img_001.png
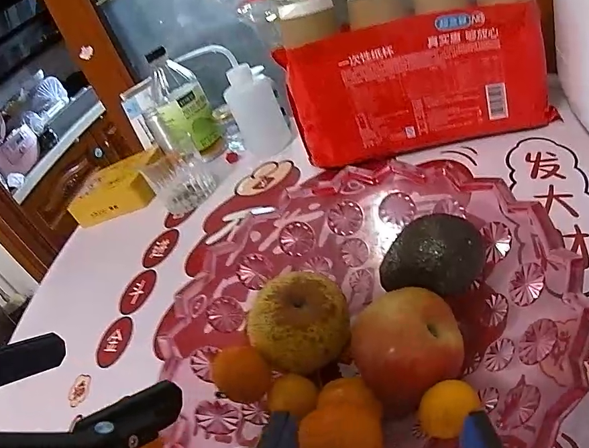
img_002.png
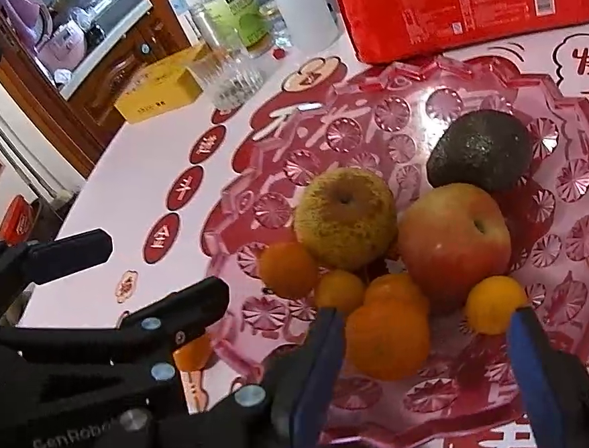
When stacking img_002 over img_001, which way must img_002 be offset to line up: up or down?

down

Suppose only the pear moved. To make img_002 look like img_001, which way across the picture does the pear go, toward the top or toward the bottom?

toward the bottom

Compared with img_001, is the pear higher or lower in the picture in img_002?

higher

